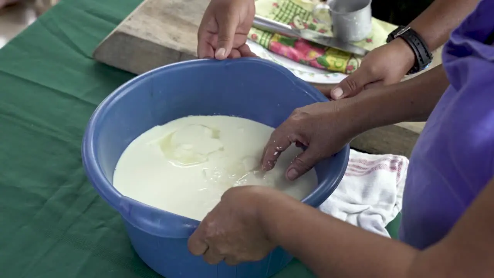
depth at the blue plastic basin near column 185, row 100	106.5 centimetres
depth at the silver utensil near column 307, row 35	121.3 centimetres
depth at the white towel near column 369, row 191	101.9 centimetres
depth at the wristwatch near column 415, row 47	100.6 centimetres
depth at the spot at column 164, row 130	106.8 centimetres
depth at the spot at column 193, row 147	104.1 centimetres
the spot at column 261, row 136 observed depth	107.2 centimetres
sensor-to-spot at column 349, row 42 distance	122.4 centimetres
